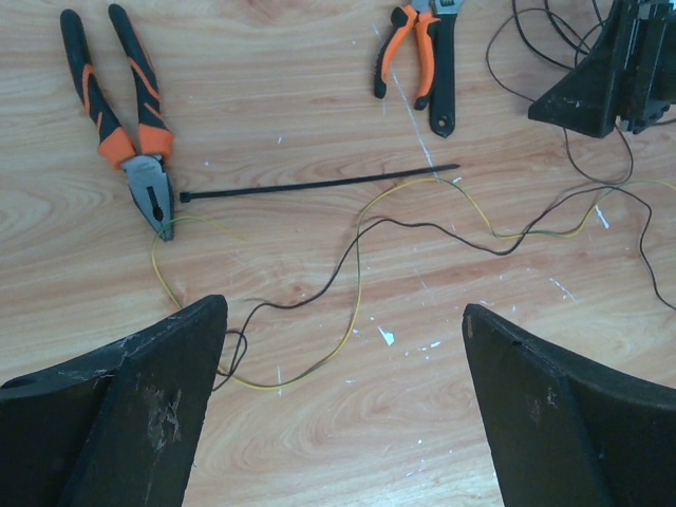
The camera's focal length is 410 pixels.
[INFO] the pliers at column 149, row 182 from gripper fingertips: 23.3 centimeters
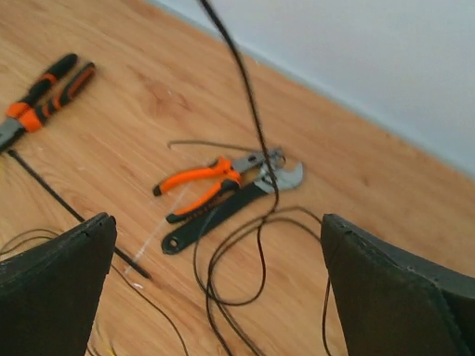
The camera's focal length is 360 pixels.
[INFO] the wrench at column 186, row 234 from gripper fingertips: 24.8 centimeters
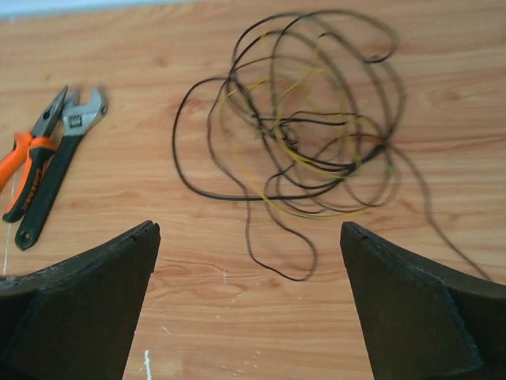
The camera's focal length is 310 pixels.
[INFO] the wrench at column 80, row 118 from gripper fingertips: 28.6 centimeters
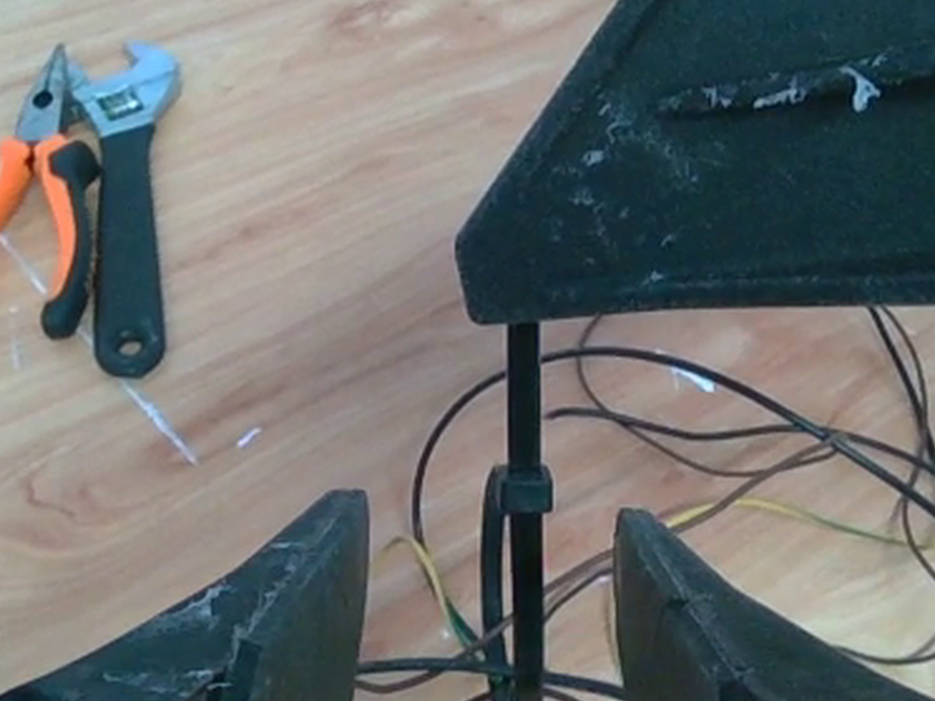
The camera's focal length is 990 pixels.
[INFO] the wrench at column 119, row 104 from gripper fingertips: 34.8 centimeters
